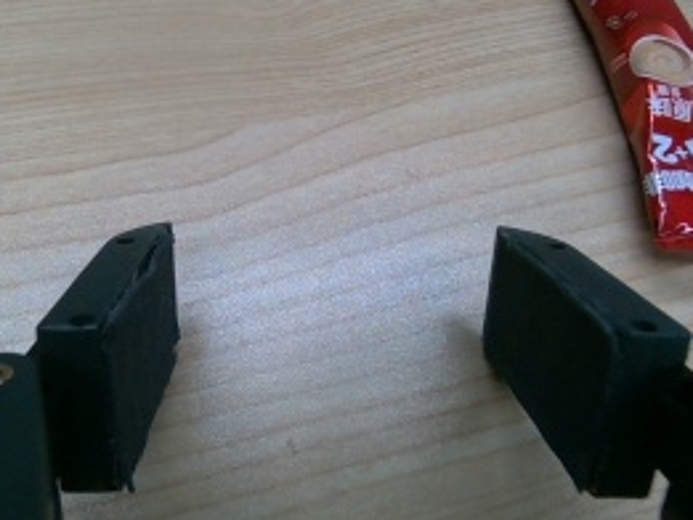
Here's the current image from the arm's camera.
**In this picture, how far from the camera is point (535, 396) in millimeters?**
about 85 mm

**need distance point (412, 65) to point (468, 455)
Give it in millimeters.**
about 94 mm

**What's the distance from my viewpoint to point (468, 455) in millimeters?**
about 105 mm

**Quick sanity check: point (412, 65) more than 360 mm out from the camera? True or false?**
false

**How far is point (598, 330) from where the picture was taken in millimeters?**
about 71 mm

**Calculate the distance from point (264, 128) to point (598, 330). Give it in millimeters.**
about 88 mm

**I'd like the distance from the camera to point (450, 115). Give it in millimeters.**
about 141 mm

